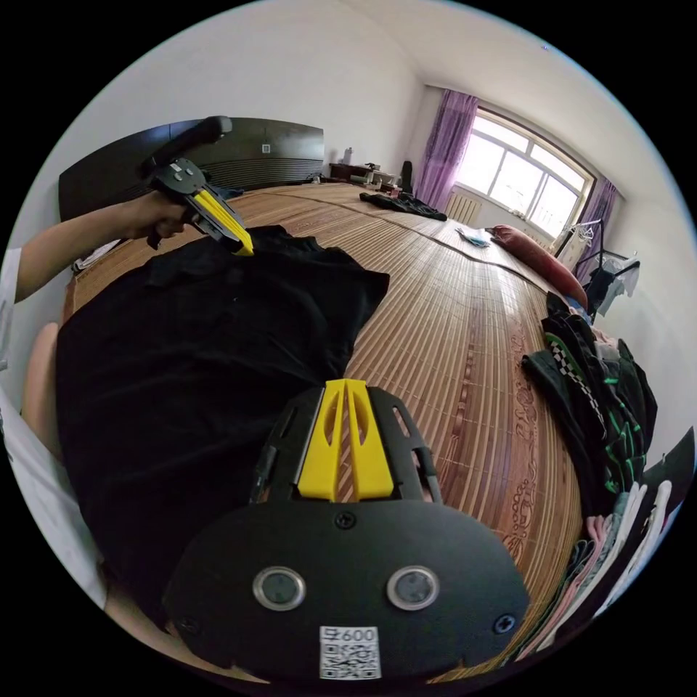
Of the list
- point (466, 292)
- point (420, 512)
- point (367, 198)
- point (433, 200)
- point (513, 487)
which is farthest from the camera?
point (433, 200)

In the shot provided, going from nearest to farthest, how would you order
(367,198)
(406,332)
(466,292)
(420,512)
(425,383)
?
(420,512) < (425,383) < (406,332) < (466,292) < (367,198)

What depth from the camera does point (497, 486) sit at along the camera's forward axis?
0.154 m

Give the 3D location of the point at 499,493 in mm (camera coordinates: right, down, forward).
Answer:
(154, 140, 149)

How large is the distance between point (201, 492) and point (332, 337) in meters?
0.226

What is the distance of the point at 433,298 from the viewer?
0.395 meters

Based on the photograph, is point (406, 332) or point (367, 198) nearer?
point (406, 332)

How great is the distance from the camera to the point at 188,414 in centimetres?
17.1

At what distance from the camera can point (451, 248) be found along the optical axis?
0.645 meters

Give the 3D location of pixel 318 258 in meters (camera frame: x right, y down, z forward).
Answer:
(-0.067, -0.209, 0.404)

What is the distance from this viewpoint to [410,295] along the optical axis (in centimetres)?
38.9

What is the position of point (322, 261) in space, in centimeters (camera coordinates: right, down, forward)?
(-5.7, -20.2, 40.1)

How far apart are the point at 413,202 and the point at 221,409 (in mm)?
1596

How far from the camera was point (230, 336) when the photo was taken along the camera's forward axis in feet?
0.791

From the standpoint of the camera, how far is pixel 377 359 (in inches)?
10.79

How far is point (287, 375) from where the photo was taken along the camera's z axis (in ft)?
0.723

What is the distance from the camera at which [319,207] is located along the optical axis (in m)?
0.710

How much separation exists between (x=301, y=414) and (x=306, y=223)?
657 mm

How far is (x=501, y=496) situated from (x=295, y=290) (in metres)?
0.396

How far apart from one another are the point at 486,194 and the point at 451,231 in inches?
134.02

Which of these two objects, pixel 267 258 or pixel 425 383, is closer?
pixel 425 383

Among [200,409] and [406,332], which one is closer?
[200,409]

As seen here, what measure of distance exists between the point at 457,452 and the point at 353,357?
0.172 meters
